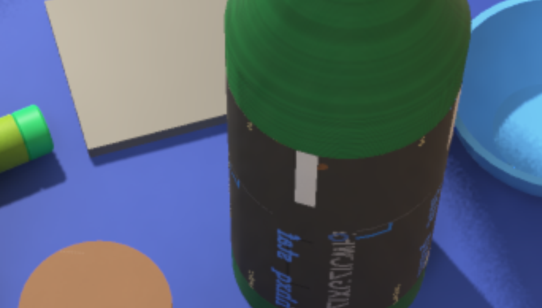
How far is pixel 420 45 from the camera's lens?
1.314ft

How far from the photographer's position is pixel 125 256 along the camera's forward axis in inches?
11.45

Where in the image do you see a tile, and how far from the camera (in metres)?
[146,54], 0.574 metres

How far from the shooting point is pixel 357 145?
16.27 inches

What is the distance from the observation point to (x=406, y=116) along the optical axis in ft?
1.340

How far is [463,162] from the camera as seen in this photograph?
0.554m

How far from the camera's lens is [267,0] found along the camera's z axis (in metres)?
0.402

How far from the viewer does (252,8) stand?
0.408m
